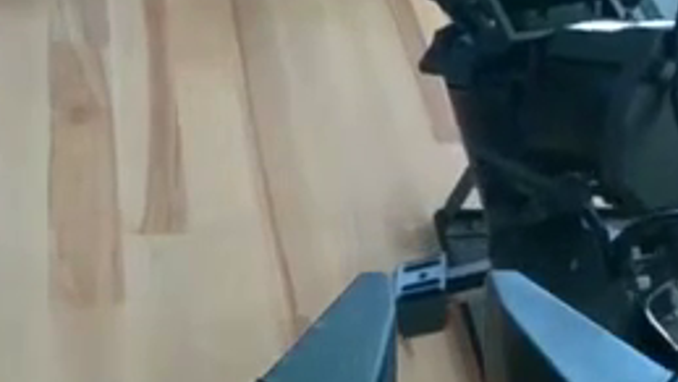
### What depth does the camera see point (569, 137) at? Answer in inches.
Its depth is about 14.9 in.

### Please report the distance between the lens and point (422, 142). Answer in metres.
About 0.661 m.

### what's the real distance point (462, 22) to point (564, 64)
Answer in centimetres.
Roughly 5.3 cm.

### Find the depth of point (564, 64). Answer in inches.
Around 14.6 in.

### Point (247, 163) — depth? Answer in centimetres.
Looks like 60.3 cm.

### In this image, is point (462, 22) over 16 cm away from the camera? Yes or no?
yes

